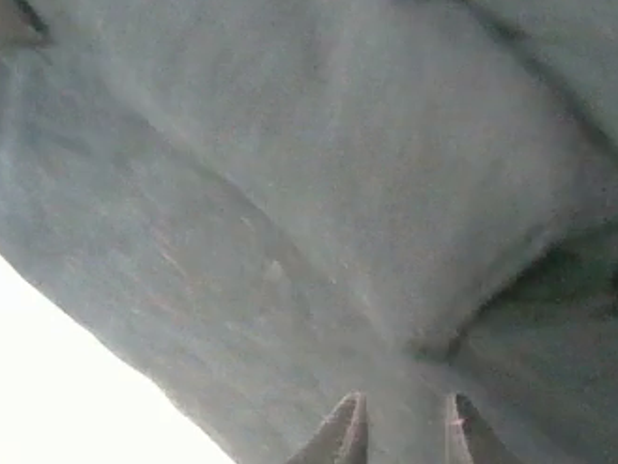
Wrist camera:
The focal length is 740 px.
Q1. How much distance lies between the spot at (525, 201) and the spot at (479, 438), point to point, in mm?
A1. Just about 46 mm.

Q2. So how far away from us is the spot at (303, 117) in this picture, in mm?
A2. Around 177 mm.

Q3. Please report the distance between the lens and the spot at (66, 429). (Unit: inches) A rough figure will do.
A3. Estimated at 14 in.

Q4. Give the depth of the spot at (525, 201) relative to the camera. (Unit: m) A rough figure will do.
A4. Looks like 0.13 m.

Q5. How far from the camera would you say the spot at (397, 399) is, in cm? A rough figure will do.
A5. Maybe 18 cm.

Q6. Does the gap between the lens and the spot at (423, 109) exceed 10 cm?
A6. yes

